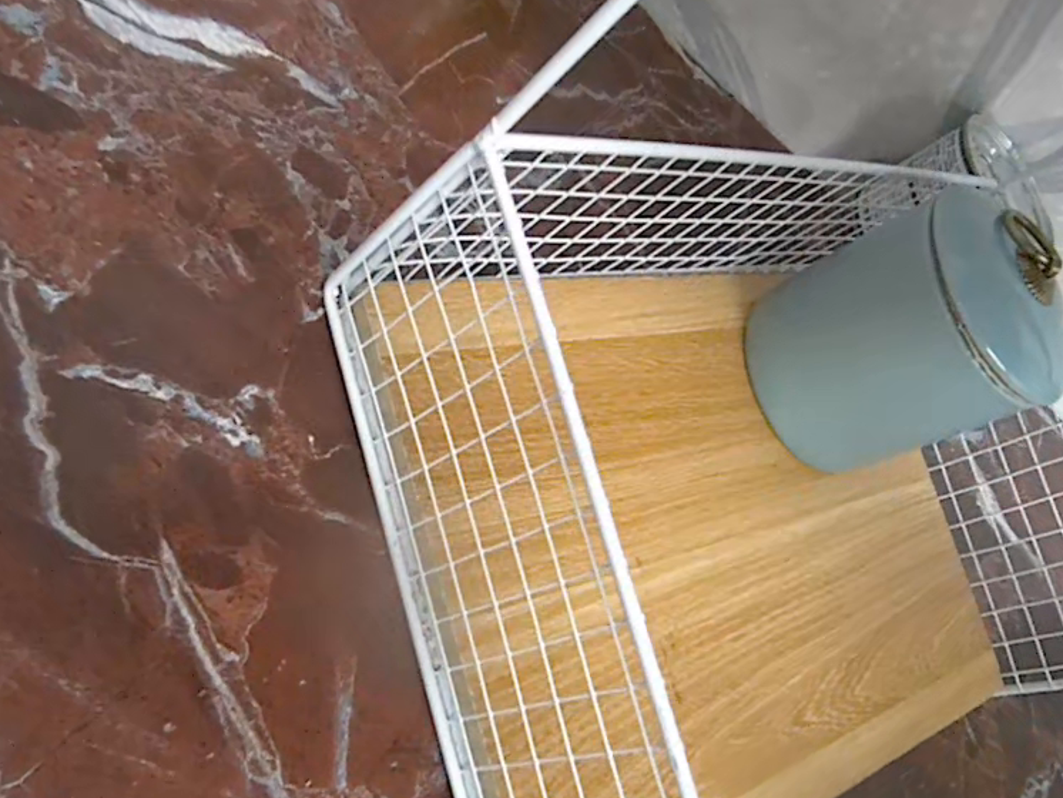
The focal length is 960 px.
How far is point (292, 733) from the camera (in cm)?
24.7
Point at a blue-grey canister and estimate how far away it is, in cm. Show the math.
Position in the image: (909, 338)
Endpoints: (873, 228), (943, 437)
Span in the image = sqrt((943 - 873)^2 + (437 - 228)^2) = 220 px
Physical span: about 7.6 cm
Distance = focal length * physical span / span in the image = 960 * 7.6 / 220 = 33.2 cm
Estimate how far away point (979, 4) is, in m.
0.443
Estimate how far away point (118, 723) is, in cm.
22.4
